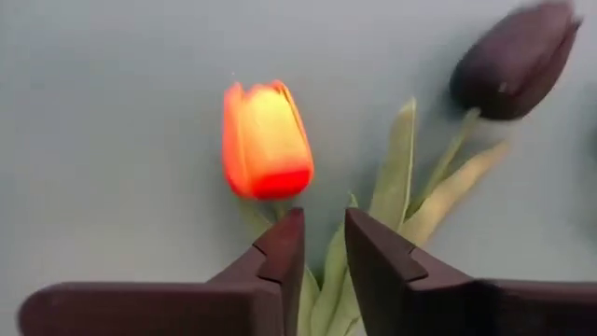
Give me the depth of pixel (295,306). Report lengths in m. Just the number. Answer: 0.074
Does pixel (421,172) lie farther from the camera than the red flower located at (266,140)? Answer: yes
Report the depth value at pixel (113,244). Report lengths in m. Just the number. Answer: 0.136
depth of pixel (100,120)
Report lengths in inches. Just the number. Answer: 5.2
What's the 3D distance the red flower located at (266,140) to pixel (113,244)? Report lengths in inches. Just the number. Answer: 3.6
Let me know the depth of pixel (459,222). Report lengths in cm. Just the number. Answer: 14.0
